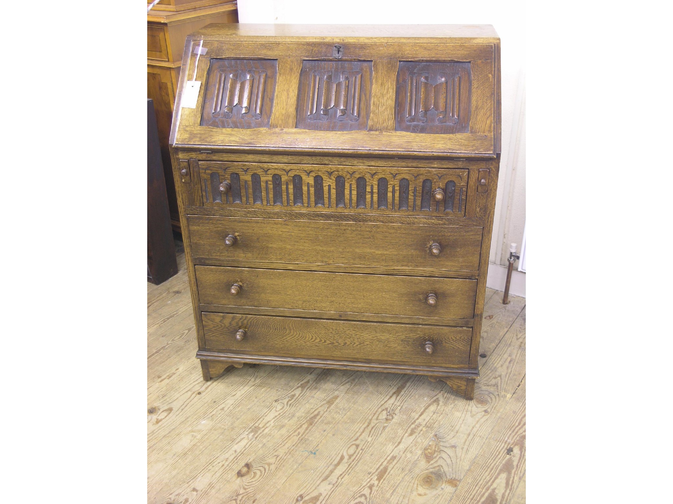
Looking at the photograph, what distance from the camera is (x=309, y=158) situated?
65.5 inches

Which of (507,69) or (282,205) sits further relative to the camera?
(507,69)

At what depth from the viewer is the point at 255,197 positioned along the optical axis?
1752 mm

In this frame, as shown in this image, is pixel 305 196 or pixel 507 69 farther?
pixel 507 69

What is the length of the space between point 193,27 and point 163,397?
5.36 ft

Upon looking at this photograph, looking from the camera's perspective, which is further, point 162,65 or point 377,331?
point 162,65

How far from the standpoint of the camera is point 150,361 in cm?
220

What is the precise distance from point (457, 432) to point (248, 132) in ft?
3.93

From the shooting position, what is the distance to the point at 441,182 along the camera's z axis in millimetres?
1646

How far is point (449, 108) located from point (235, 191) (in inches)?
27.6

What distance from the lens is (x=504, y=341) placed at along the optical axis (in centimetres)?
229

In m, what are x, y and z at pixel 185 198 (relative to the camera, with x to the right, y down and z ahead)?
(-0.48, -0.17, 1.78)

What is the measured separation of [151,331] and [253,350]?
0.61 metres

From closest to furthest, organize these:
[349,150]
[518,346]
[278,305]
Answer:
[349,150] < [278,305] < [518,346]

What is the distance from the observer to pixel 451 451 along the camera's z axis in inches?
71.1

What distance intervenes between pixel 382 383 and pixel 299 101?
42.4 inches

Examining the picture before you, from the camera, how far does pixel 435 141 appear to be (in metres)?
1.61

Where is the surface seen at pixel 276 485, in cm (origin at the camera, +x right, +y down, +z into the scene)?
(-18, 71, 169)

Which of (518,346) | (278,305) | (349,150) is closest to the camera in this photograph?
(349,150)

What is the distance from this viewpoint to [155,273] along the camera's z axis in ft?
8.82

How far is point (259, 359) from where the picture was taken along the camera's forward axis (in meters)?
2.04

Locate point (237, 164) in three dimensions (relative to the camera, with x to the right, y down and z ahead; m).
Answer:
(-0.30, -0.27, 1.70)

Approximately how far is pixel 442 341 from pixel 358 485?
0.55 m
